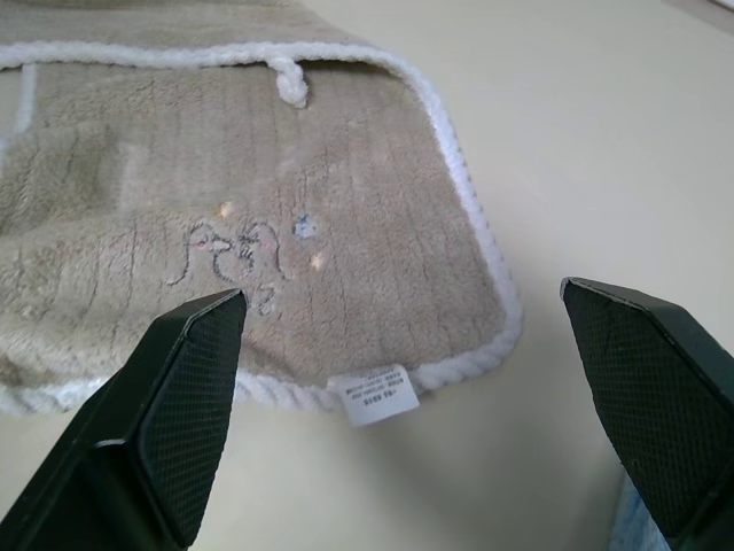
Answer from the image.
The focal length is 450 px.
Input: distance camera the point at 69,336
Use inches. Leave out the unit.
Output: 6.4
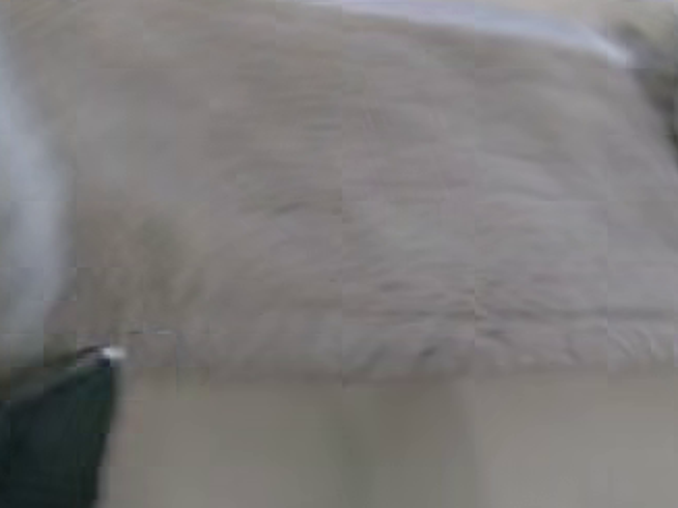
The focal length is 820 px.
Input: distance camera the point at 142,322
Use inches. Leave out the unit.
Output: 4.6
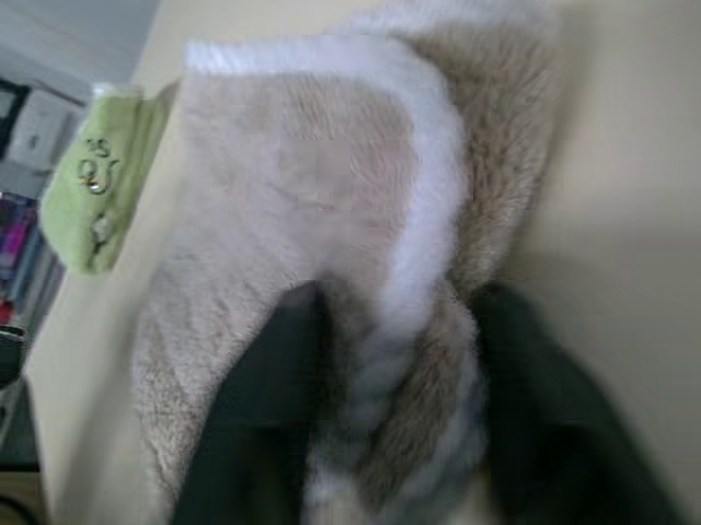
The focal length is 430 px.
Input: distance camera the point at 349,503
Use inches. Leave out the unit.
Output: 3.1
